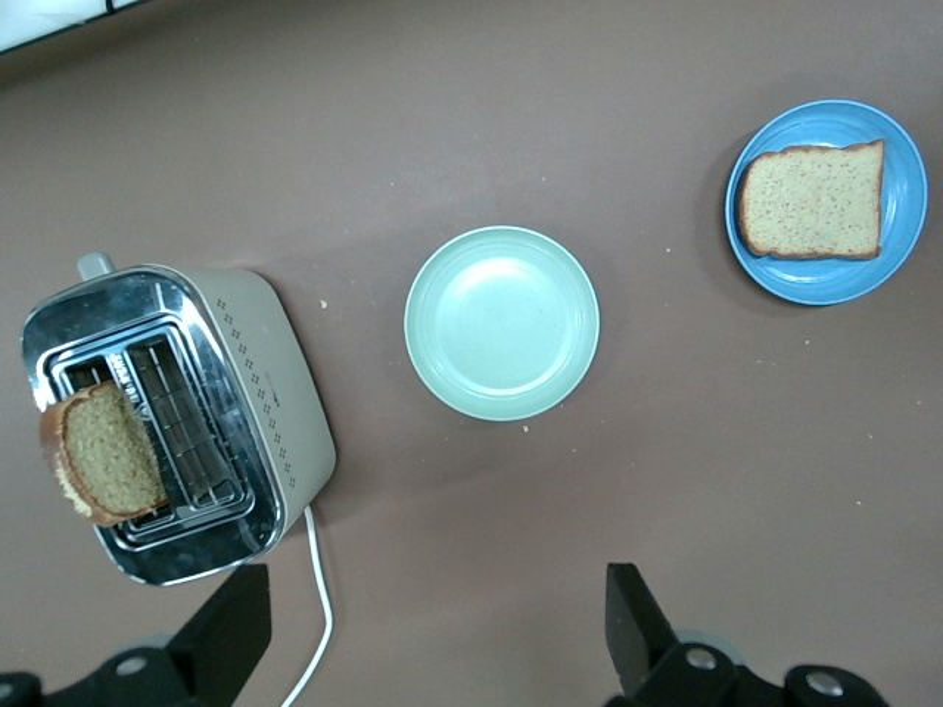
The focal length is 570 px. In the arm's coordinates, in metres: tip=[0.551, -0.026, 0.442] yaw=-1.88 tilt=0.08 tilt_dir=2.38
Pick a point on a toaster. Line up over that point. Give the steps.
Toaster: at (198, 345)
Going straight down, the gripper lands at: (481, 351)
Gap right in the picture: about -0.210 m
Gap up in the picture: about 0.033 m
Picture right, in the arm's axes = (cos(yaw), sin(yaw)) = (cos(-1.88), sin(-1.88)) = (-0.304, -0.953)
Picture up, in the arm's axes = (-sin(yaw), cos(yaw)) = (0.953, -0.304)
Move = gap right * picture right + gap up * picture up = -0.210 * (-0.304, -0.953) + 0.033 * (0.953, -0.304) = (0.095, 0.190) m
Target = tip + move = (0.551, -0.026) + (0.095, 0.190) = (0.646, 0.164) m
Length of the move = sqrt(0.095^2 + 0.190^2) = 0.212 m
Lined up already (within 0.02 m)? 0.212 >= 0.02, so no
